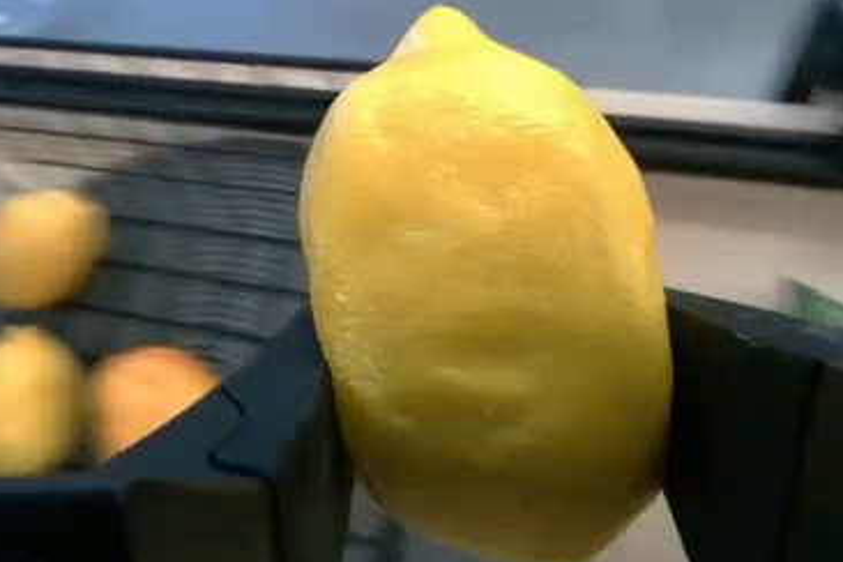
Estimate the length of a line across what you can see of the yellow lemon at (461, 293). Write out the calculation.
Actual size: about 3.9 cm
Edges: (312, 317), (658, 263)
Size in pixels = sqrt((658 - 312)^2 + (317 - 263)^2) = 350 px
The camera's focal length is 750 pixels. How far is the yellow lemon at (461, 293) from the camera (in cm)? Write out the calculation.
Depth = focal length * actual size / size in pixels = 750 * 3.9 / 350 = 8.4 cm
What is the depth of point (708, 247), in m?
0.345
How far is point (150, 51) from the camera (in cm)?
45.6
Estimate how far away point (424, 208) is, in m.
0.082
